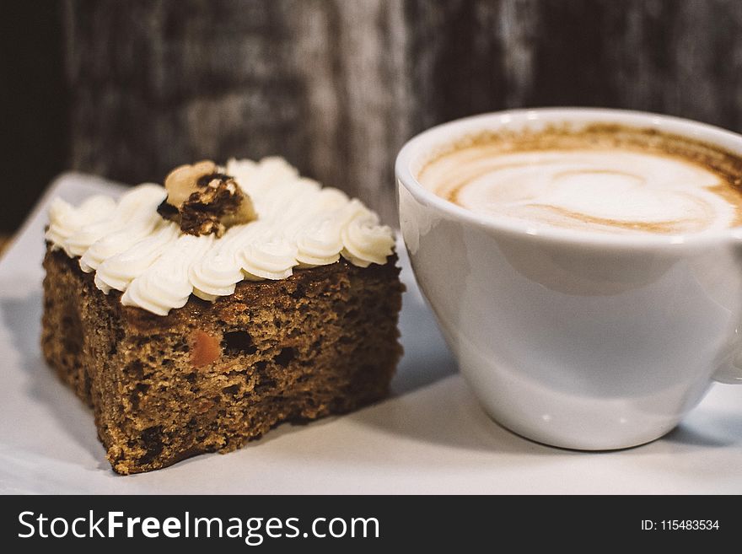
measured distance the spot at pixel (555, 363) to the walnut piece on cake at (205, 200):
92 millimetres
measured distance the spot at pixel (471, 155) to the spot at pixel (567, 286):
75 millimetres
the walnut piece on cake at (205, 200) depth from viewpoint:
328 millimetres
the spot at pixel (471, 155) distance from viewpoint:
358 millimetres
